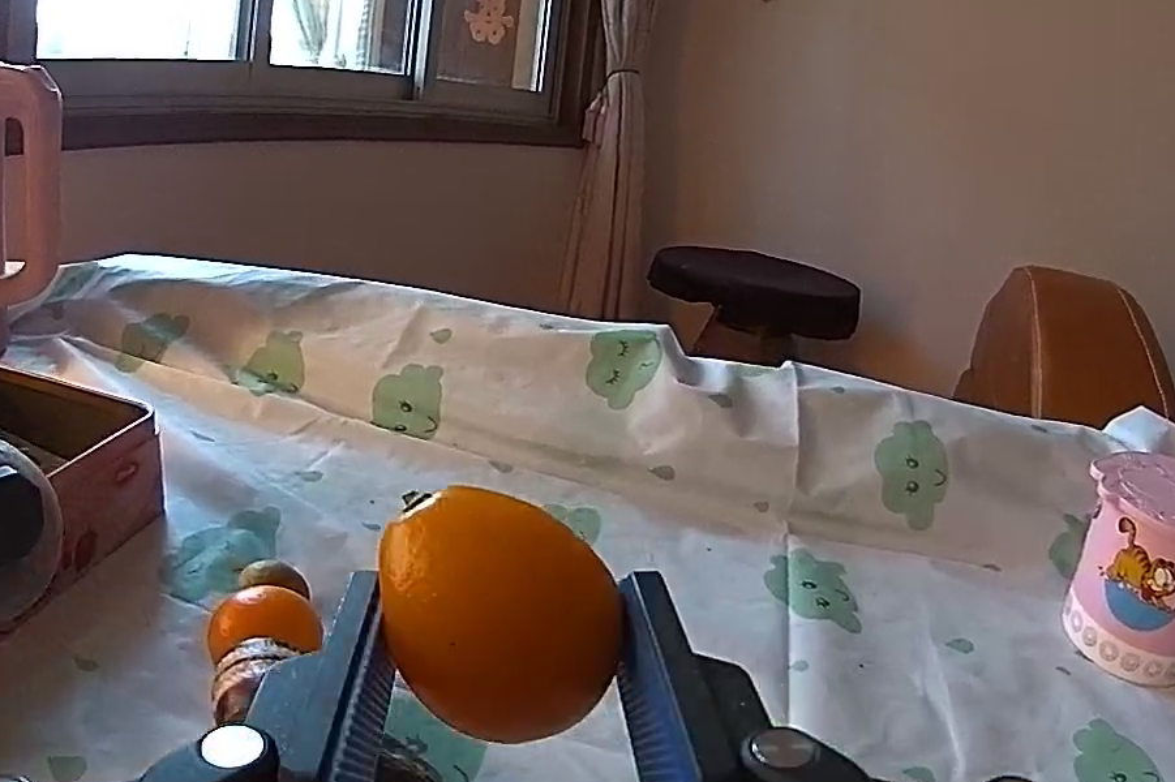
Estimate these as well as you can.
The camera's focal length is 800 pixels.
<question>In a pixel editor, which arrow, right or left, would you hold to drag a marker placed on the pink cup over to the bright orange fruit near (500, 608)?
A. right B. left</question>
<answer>B</answer>
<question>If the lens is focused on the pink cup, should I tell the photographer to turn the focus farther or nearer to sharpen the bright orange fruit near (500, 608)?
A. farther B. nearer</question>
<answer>B</answer>
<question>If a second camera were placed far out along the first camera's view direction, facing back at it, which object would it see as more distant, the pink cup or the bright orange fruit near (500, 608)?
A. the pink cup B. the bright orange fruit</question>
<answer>B</answer>
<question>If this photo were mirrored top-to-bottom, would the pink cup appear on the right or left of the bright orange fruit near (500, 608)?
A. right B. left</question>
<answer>A</answer>
